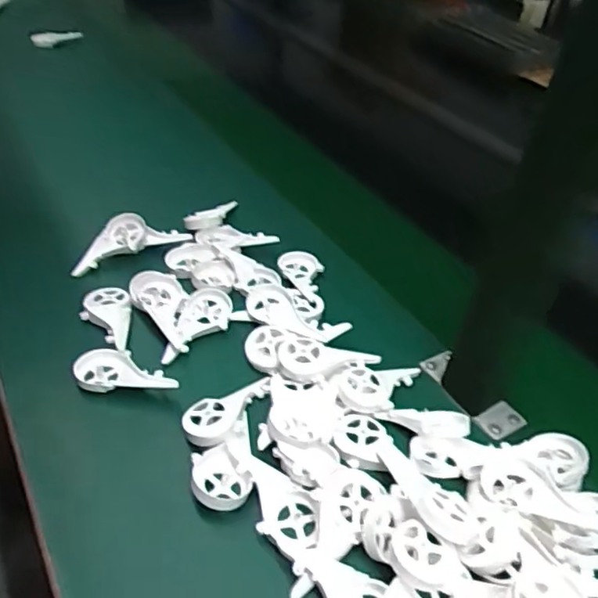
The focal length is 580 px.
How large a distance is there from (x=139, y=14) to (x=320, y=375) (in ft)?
3.837

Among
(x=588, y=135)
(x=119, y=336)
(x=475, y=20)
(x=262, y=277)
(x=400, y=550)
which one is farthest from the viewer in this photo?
(x=475, y=20)

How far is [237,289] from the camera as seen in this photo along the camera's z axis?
59.7 cm

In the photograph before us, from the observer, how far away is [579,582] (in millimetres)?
371

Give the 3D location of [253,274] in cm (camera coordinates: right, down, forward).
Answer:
(-4.9, -2.7, 62.5)

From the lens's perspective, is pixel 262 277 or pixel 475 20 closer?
pixel 262 277

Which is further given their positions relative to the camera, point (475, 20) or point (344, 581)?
point (475, 20)

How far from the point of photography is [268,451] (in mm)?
447

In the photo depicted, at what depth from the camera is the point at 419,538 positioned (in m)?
0.386

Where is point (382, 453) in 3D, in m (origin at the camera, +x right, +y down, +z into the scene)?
(0.066, 0.123, 0.457)

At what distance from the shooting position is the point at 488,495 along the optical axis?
433 millimetres

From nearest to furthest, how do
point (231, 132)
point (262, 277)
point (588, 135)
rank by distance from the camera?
point (262, 277)
point (231, 132)
point (588, 135)

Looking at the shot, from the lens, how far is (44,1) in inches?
50.02

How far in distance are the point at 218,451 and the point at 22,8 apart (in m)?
1.186

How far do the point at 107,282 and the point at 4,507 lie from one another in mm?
685

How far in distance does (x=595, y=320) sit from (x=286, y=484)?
52.57 inches

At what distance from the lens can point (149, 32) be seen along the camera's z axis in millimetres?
1266

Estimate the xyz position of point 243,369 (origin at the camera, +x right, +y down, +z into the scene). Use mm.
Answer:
(-51, 65, 524)

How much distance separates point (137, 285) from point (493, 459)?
0.361 meters

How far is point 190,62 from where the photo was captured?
3.820 ft

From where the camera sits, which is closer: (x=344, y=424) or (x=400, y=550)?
(x=400, y=550)

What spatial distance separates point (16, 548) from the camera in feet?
3.438

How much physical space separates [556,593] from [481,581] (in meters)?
0.046
